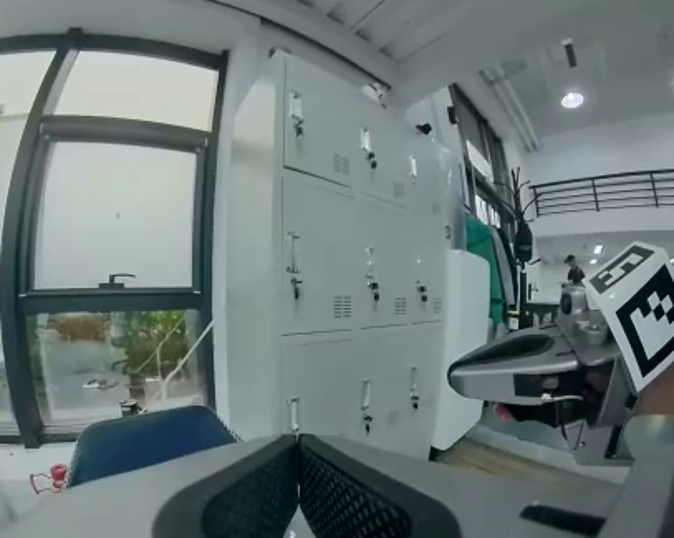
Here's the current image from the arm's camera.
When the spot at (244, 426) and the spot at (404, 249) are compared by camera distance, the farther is the spot at (404, 249).
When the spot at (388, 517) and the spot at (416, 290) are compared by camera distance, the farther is the spot at (416, 290).
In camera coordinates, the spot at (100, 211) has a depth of 87.9 cm.
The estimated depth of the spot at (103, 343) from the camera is 85.8 cm.
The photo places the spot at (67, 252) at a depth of 76.5 cm.
